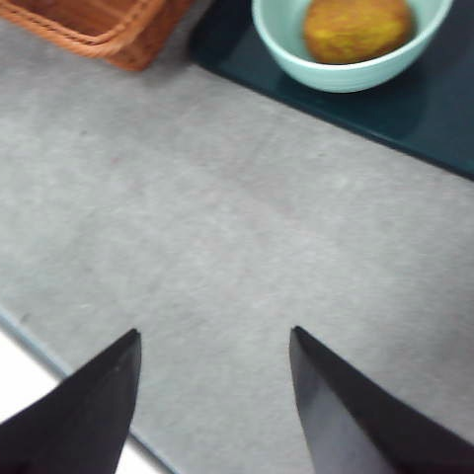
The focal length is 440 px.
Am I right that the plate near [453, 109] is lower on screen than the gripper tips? no
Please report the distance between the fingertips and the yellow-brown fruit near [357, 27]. roughly 247 millimetres
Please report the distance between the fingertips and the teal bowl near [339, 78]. roughly 213 millimetres
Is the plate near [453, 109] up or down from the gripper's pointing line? up
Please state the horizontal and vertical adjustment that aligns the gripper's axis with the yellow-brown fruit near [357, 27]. 92 millimetres right, 93 millimetres up
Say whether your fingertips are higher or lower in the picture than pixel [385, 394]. higher
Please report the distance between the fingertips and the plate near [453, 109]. roughly 262 millimetres
